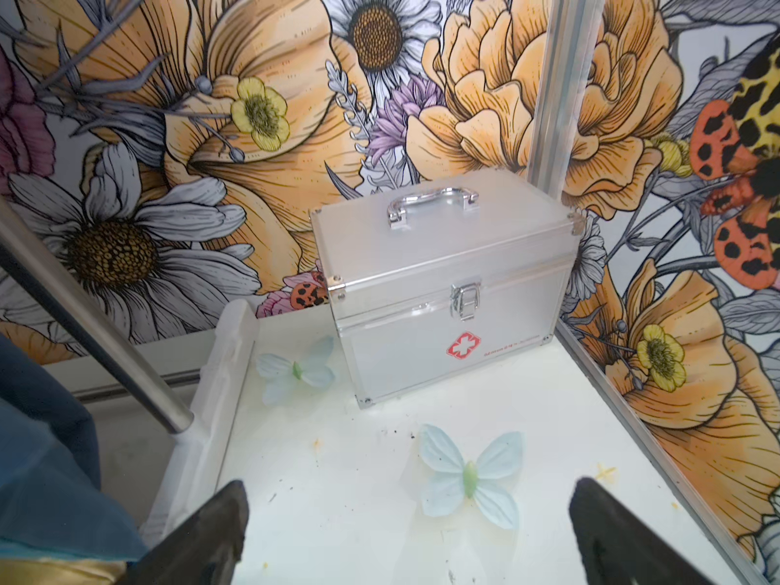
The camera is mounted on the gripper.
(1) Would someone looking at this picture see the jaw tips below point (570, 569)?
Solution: no
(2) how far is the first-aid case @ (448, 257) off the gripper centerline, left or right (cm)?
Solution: right 3.2 cm
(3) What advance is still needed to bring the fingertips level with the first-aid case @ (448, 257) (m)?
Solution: 0.216 m
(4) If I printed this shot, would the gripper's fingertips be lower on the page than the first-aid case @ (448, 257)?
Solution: yes
